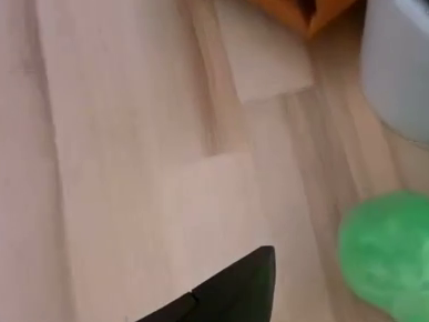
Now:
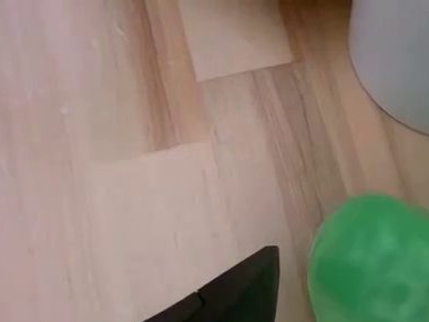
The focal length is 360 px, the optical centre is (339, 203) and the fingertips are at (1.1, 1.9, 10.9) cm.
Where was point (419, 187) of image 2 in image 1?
[416, 188]
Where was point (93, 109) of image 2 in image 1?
[160, 124]
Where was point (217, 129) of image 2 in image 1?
[256, 141]
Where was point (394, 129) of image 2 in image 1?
[395, 140]
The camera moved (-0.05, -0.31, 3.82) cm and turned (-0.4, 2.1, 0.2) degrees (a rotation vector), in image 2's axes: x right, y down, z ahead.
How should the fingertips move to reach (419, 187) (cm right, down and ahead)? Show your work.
Match in image 1: (416, 188)
Lens distortion: small
With the camera's turn undone = (416, 188) rotated by (0.4, -2.1, -0.2) degrees = (402, 185)
Shift in x = 402 - 419 = -17 px
Pixels from centre = 402 - 339 = 63 px
Depth = (focal length × move right - pixels from centre × move ahead) / shift = (360 × (-0.05) - 63 × 3.82) / (-17) = (-18 - 240.66) / (-17) = -258.66 / (-17) = 15.2 cm
Right of the camera = (x - centre x) × depth / focal length = (419 - 339) × 15.2 / 360 = 3.4 cm
Down from the camera = (y - centre y) × depth / focal length = (187 - 203) × 15.2 / 360 = -0.7 cm
From the fingertips = (right, down, depth) - fingertips = (3.4, -0.7, 15.2) - (1.1, 1.9, 10.9) = (2.3, -2.6, 4.3) cm
Between the fingers? no
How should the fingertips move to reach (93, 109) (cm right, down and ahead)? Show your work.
Match in image 1: (160, 124)
Lens distortion: small
With the camera's turn undone = (160, 124) rotated by (0.4, -2.1, -0.2) degrees = (143, 120)
Shift in x = 143 - 93 = 50 px
Pixels from centre = 143 - 339 = -196 px
Depth = (focal length × move right - pixels from centre × move ahead) / shift = (360 × (-0.05) - (-196) × 3.82) / 50 = (-18 - (-748.72)) / 50 = 730.72 / 50 = 14.6 cm
Right of the camera ≈ -10.1 cm
Down from the camera ≈ -3.9 cm
From the fingertips = (right, down, depth) - fingertips = (-10.1, -3.9, 14.6) - (1.1, 1.9, 10.9) = (-11.2, -5.8, 3.7) cm
Between the fingers? no
